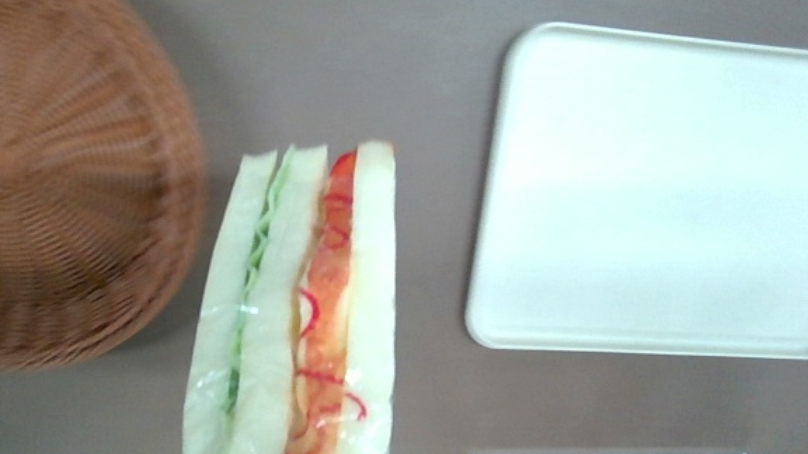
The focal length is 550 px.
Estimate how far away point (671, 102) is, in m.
0.432
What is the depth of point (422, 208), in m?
0.447
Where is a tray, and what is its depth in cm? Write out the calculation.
Location: (652, 196)
Edge pixels: (635, 352), (646, 34)
Size in pixels = sqrt((646 - 635)^2 + (352 - 34)^2) = 318 px
Physical size ≈ 27.2 cm
Depth = focal length * physical size / size in pixels = 550 * 27.2 / 318 = 47.0 cm
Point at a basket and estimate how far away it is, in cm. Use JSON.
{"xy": [31, 168], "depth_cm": 40.0}
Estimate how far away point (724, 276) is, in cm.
49.1
